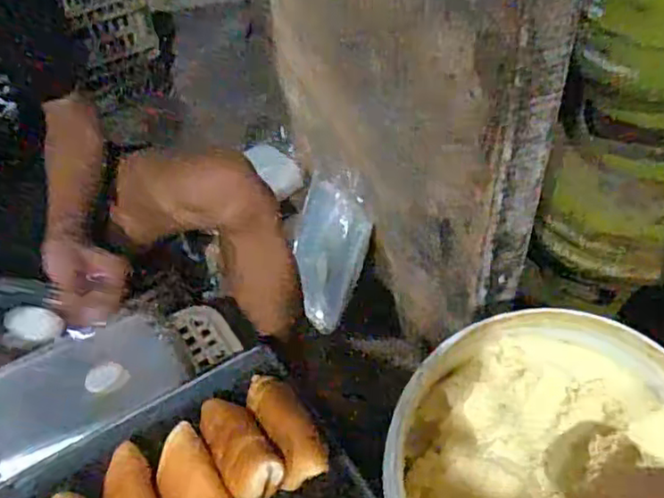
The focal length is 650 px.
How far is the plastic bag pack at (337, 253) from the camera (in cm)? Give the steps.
Endpoints: (351, 188), (308, 319)
Actual size ~ 23.2 cm
Size in the image = sqrt((351 - 308)**2 + (319 - 188)**2) = 138 px
Distance = focal length * actual size / size in the image = 650 * 23.2 / 138 = 109.3 cm
